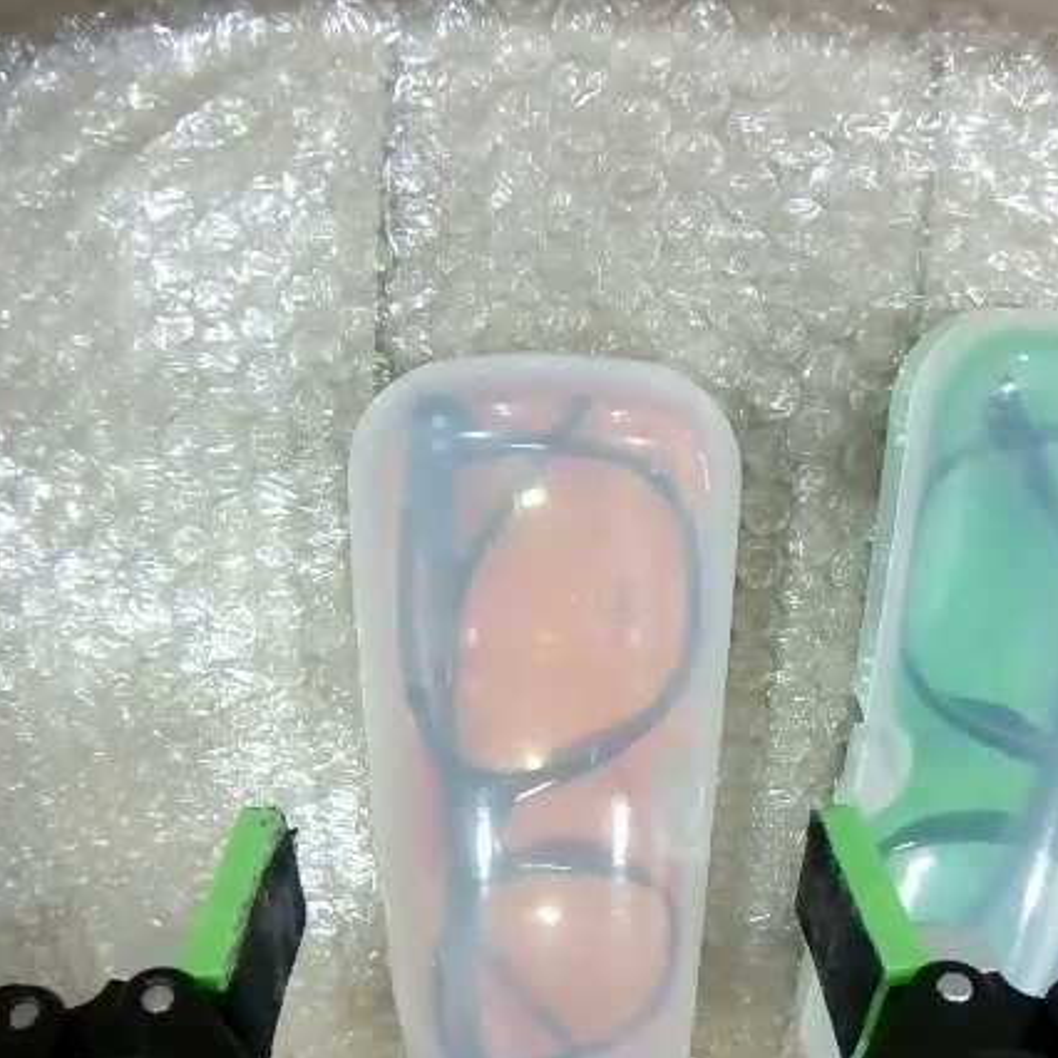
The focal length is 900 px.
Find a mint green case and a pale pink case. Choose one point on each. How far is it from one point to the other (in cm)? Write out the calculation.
Mint green case: at (1049, 612), depth ≈ 13.7 cm
Pale pink case: at (540, 738), depth ≈ 16.0 cm
Difference across the image ≈ 8.9 cm
Depth difference = 16.0 - 13.7 = 2.3 cm
Distance = √(difference across the image² + depth difference²) = √(8.9² + 2.3²) = 9.2 cm
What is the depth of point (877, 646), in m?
0.145
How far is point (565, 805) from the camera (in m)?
0.163
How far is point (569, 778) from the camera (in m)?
0.162
